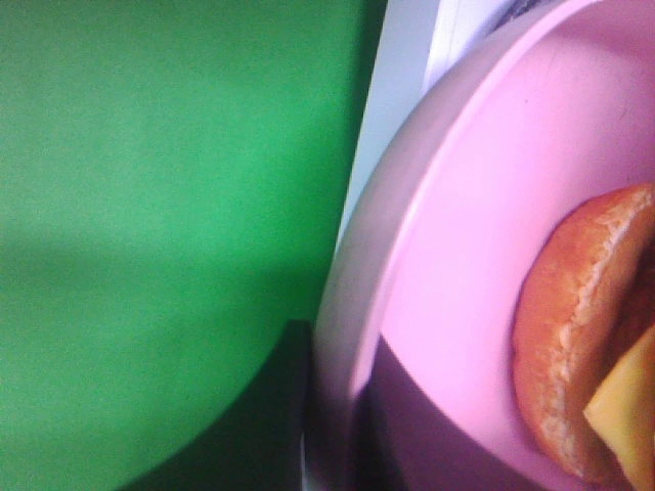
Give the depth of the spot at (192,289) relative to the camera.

About 18.0cm

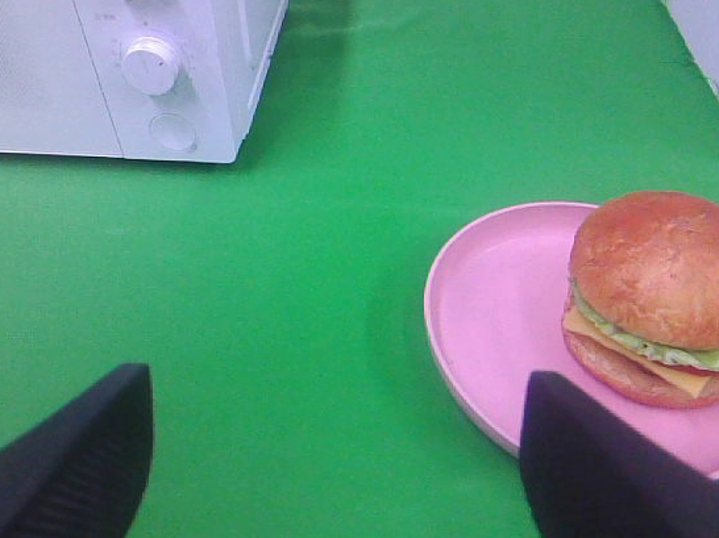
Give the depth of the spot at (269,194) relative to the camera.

About 52.1cm

